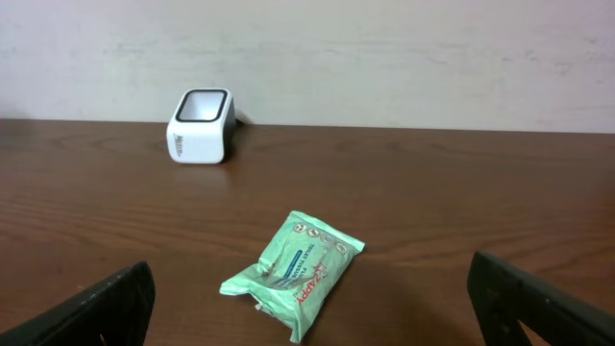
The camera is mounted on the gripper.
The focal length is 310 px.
> Does the green pack lie on the left-hand or right-hand side of the gripper?
My answer: left.
> From this vantage point, how far off is the green pack?
The depth is 25.7 centimetres.
